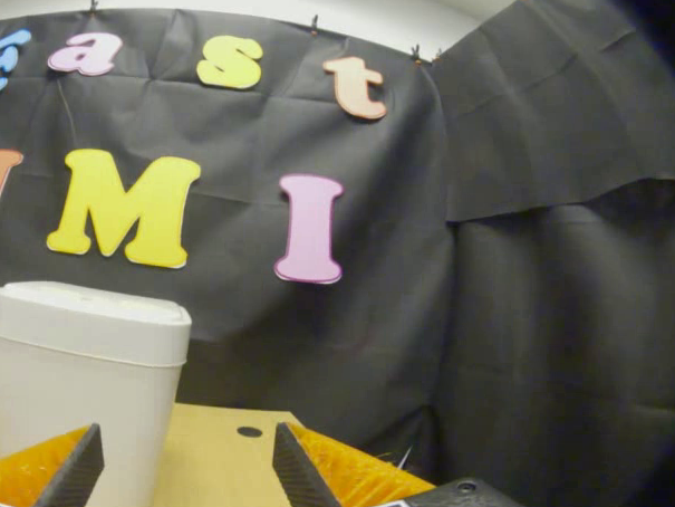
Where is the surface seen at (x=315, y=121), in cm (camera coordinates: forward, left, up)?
(94.4, 3.5, 41.2)

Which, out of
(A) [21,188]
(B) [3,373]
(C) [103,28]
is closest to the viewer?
(B) [3,373]

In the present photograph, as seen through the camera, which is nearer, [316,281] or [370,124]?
[316,281]

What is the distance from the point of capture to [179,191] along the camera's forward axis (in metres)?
0.771

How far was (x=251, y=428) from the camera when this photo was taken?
65.9cm

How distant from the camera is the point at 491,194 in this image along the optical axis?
2.924ft

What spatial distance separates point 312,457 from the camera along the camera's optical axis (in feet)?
0.395

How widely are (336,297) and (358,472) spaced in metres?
0.766

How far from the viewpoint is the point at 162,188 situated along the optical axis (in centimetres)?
75.5

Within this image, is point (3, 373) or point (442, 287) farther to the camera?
point (442, 287)

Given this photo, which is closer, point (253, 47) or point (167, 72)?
point (167, 72)

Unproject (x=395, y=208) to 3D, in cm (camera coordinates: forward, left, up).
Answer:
(96.8, -16.4, 13.6)

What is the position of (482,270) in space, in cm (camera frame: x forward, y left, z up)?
(88.6, -39.0, -4.2)

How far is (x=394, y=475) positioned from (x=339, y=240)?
786mm

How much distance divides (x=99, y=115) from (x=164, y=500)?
97.1 cm

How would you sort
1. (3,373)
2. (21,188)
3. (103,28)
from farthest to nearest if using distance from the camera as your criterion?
1. (103,28)
2. (21,188)
3. (3,373)

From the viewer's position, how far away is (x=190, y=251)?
30.19 inches

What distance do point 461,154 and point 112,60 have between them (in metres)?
1.060

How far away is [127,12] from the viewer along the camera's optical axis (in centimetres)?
79.7

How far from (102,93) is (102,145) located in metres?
0.199

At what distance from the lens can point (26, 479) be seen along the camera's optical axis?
59mm

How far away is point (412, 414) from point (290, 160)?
2.751ft

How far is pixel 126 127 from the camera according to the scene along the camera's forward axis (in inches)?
29.24
